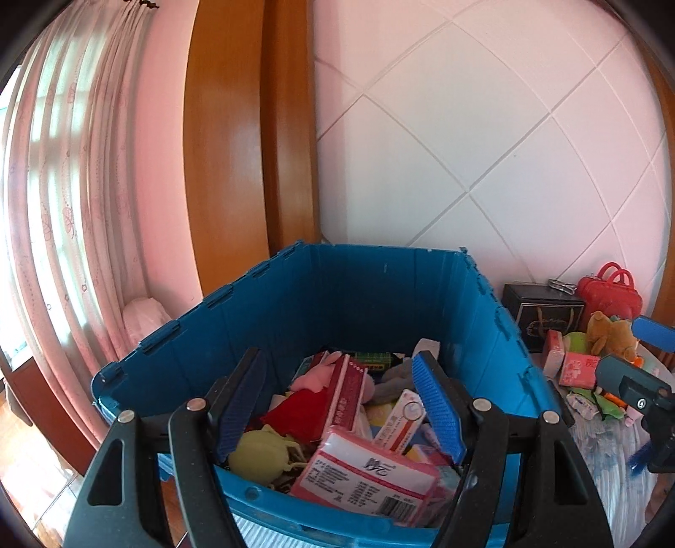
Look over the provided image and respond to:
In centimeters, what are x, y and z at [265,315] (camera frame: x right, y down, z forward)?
(-12.8, 5.6, 45.6)

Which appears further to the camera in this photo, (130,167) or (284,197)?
(130,167)

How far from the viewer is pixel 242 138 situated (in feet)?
1.885

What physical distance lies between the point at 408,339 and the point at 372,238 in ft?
1.011

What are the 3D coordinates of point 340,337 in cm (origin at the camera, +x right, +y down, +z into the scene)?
(1.1, 14.1, 69.4)

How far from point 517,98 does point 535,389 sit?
30.95 inches

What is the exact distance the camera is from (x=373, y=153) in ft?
2.136

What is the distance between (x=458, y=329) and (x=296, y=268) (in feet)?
1.185

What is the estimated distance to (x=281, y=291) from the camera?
509 mm

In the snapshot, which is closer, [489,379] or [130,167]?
[489,379]

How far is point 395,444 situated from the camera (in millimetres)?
257

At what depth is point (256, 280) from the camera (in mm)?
431

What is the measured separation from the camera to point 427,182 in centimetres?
64.5

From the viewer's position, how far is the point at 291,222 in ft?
2.231

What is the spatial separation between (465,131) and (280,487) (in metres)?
0.831

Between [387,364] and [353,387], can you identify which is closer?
[353,387]

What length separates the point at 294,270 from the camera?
56.5 centimetres

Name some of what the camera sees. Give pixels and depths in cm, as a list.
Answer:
- yellow-green toy (262, 459): 20.9 cm
- pink tissue pack (366, 476): 16.4 cm
- black box (544, 312): 54.1 cm
- blue plastic crate (366, 303): 64.4 cm
